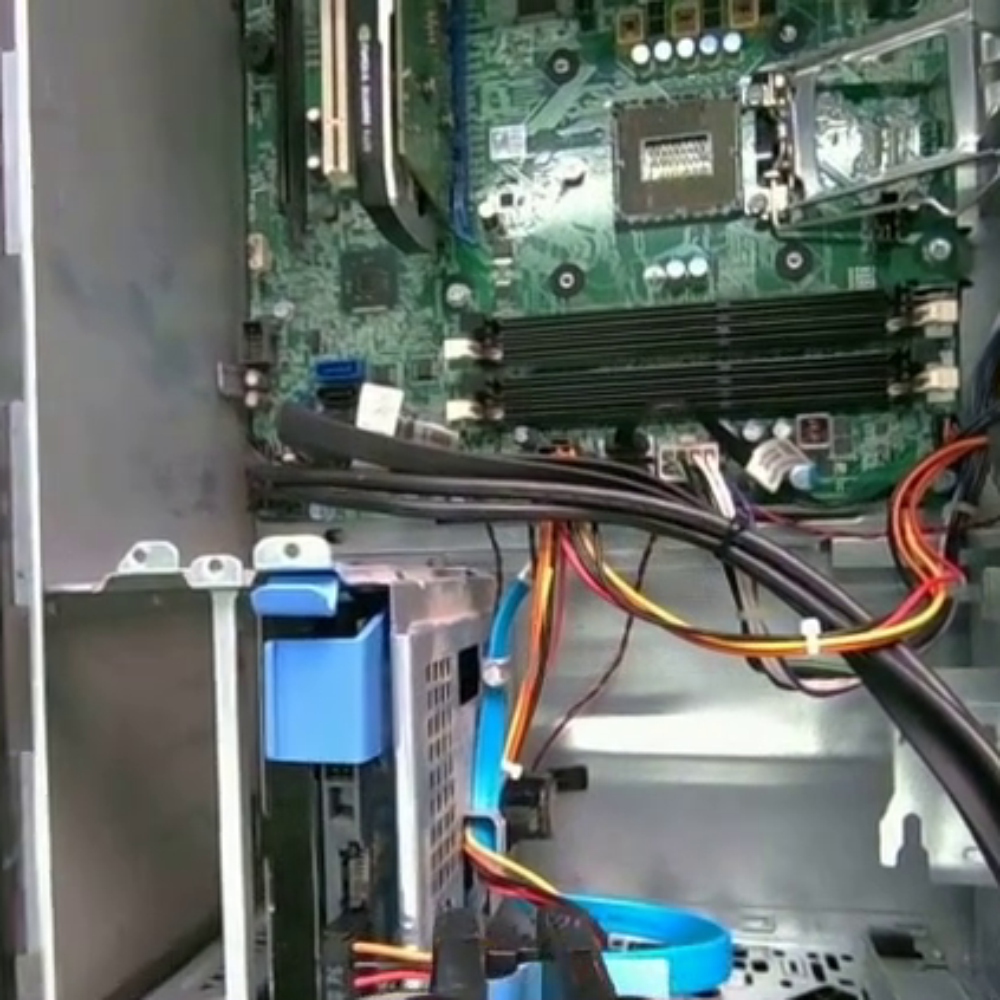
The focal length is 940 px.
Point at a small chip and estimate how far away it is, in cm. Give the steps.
Pixel: (369, 273)
Edge pixels: (369, 251), (369, 310)
Apparent size = 310 − 251 = 59 px
True size ≈ 2.2 cm
Depth = focal length × true size / apparent size = 940 × 2.2 / 59 = 35.1 cm
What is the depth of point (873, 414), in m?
0.301
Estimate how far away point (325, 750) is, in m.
0.197
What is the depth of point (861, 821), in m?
0.319
